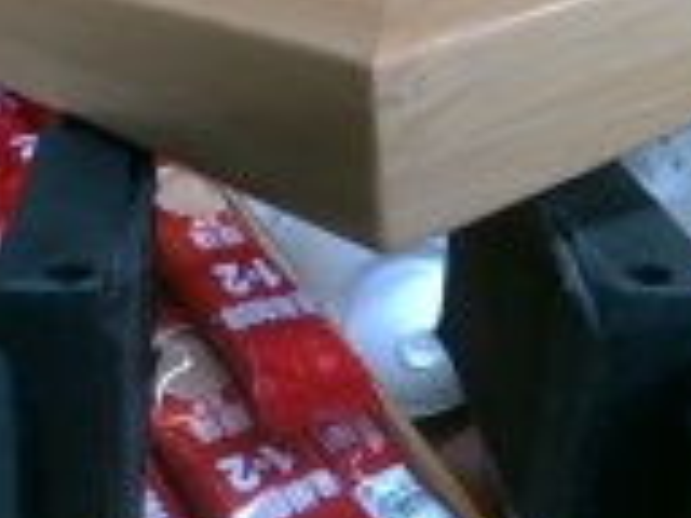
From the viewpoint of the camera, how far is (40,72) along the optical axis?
102 mm

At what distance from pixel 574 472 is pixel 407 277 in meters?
0.148

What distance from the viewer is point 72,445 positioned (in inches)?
3.02

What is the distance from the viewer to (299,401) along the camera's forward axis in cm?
19.8

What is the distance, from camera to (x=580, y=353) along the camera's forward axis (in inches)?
3.07

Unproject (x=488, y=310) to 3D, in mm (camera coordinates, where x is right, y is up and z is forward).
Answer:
(11, -4, 97)

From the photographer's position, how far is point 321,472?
0.200 m

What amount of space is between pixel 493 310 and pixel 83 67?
0.125ft

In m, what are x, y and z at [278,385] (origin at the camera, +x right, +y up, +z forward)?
(-0.012, -0.021, 0.197)

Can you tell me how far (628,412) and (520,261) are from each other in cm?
1.5

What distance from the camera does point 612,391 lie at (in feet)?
0.255

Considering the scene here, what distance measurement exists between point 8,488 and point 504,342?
1.74 inches

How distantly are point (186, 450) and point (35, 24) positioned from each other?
0.350 feet

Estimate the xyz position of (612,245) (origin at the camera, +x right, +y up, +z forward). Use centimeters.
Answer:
(1.7, 0.1, 8.1)

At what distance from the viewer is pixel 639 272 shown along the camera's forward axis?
0.259ft

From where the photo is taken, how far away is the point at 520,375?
9.0 cm

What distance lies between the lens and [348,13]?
0.078m
